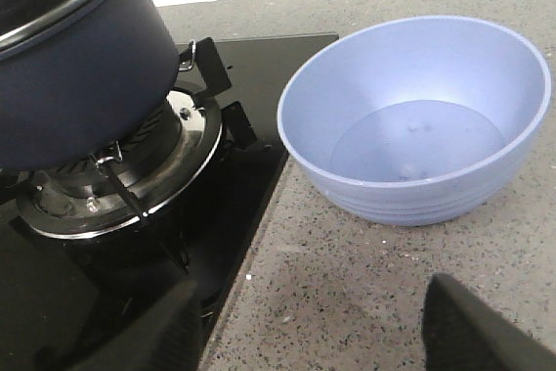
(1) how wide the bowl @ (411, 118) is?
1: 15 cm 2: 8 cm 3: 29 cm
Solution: 1
